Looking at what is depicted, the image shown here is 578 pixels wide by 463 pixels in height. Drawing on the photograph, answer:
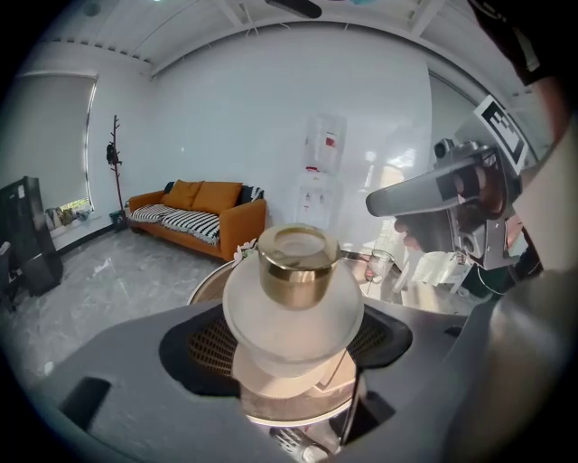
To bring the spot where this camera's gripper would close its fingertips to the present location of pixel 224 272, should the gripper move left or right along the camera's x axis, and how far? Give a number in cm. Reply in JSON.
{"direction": "left", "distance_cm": 26.6}

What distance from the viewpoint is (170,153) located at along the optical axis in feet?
4.791

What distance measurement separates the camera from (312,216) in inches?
44.12

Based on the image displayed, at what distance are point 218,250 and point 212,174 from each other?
103.7 centimetres

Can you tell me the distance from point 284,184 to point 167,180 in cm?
186.6

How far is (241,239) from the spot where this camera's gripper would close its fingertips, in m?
1.064

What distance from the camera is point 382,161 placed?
1089mm

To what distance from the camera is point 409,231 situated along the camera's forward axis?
0.402ft

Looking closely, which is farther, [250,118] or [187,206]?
[187,206]

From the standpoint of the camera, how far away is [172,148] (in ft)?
4.699

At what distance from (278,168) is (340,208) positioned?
753 mm

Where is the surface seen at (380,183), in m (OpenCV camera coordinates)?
(0.908, -0.463, 1.166)

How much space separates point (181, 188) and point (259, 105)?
51.04 inches

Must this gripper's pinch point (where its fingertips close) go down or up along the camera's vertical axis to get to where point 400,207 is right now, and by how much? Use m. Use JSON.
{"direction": "up", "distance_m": 0.073}

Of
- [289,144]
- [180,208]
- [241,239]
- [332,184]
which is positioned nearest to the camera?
[332,184]

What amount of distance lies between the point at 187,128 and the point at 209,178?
79.7 cm

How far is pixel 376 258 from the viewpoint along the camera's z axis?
1227 millimetres

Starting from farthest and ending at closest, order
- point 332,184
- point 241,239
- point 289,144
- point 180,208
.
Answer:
1. point 180,208
2. point 289,144
3. point 241,239
4. point 332,184

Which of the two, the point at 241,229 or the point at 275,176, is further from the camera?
the point at 275,176

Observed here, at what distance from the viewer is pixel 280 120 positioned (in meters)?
1.132

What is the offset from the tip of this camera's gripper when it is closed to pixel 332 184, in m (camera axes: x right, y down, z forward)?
(0.327, -0.403, 0.876)

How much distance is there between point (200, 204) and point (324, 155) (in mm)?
1303

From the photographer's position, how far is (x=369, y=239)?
1391 millimetres

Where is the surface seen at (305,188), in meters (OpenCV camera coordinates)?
(0.130, -0.321, 1.030)

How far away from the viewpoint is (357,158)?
3.721 feet

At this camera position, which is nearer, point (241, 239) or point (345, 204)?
point (241, 239)

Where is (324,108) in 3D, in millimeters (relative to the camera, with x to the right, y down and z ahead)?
(337, -1141, 1017)
